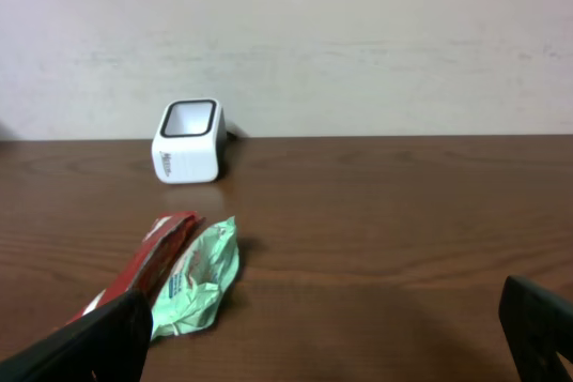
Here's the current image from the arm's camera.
In which lateral direction, left or right, does the red packet located at 157,253 sit relative to the gripper?
left
What's the remaining forward stroke to the red packet located at 157,253?
19.6 centimetres
